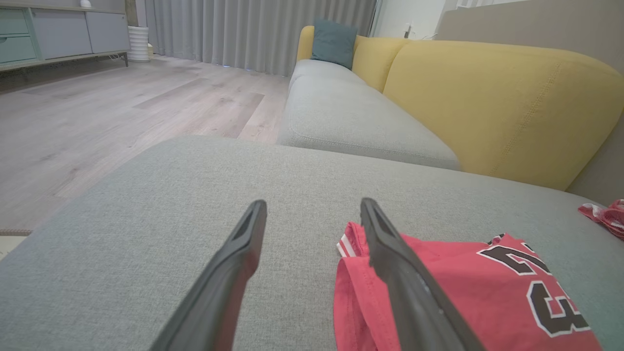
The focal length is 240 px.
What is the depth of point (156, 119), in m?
1.408
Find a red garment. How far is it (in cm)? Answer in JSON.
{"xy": [497, 282], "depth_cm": 18.9}
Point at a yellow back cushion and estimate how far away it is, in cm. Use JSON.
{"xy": [520, 104], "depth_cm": 60.6}
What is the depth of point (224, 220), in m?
0.269
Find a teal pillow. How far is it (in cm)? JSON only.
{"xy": [334, 35], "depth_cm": 247.2}
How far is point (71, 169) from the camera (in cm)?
87.9
